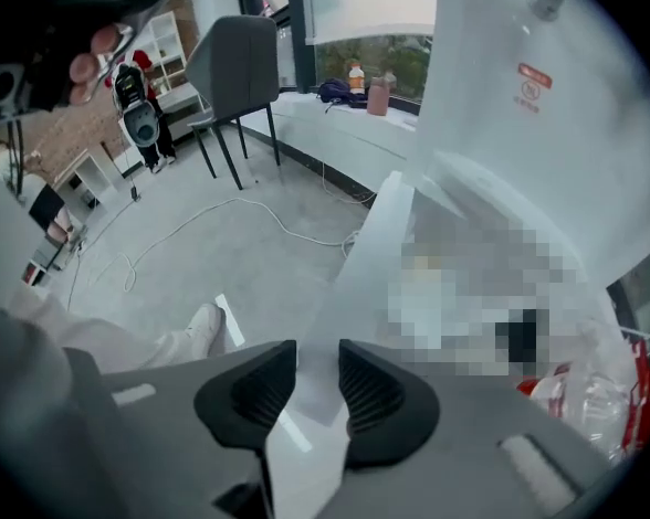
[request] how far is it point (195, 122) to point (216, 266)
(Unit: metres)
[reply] 0.754 m.
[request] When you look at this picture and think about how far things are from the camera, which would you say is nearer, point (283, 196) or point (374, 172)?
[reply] Point (374, 172).
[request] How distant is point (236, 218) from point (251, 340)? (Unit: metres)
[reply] 0.569 m.
